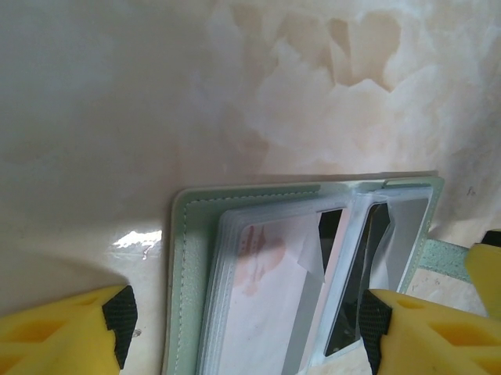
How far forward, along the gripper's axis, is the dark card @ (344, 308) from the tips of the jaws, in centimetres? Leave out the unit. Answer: 4.4
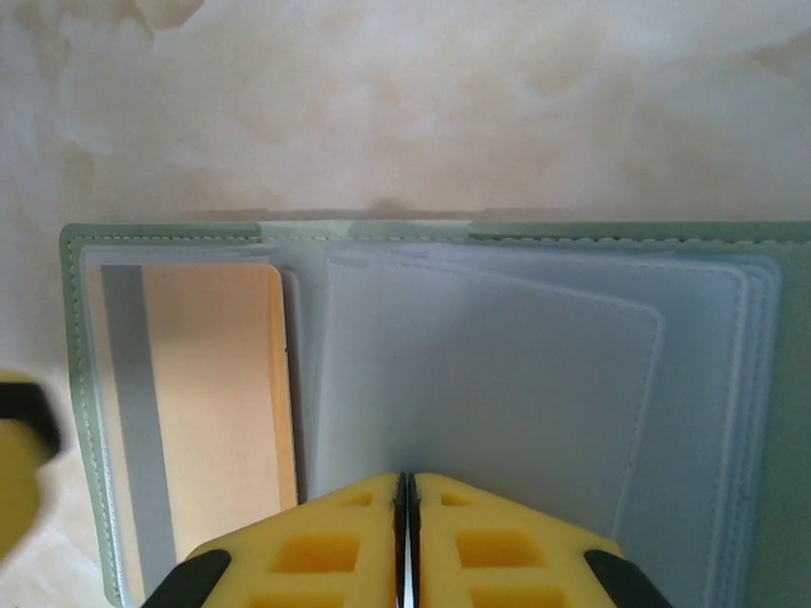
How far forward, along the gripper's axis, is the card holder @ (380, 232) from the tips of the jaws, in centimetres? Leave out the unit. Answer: 2.3
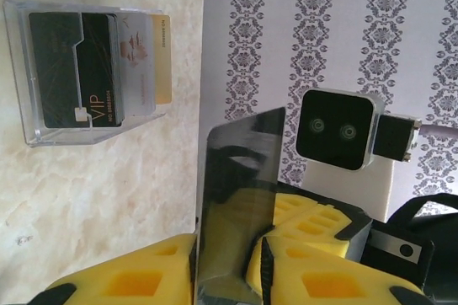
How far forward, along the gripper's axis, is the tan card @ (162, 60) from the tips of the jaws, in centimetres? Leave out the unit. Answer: 24.3
